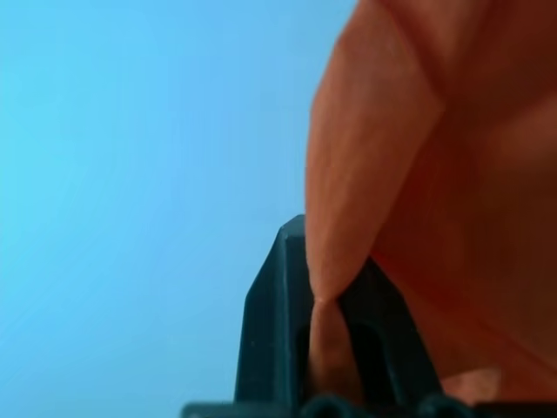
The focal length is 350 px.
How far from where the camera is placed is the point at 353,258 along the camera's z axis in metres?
0.066

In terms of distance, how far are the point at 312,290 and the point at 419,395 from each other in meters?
0.025

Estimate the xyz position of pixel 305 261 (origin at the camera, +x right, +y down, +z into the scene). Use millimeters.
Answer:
(6, 10, 69)

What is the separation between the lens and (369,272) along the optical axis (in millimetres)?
69

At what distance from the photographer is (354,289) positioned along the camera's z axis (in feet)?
0.217

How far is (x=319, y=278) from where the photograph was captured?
2.58 inches

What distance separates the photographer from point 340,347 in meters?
0.061

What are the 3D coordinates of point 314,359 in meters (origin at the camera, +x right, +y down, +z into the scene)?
(0.007, 0.027, 0.061)

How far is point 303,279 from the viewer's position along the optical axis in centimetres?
6.6

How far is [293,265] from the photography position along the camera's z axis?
68 millimetres

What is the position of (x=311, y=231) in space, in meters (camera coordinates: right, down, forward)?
(0.007, 0.004, 0.067)

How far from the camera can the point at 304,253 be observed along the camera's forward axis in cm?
7.0

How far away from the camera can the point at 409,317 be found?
64mm
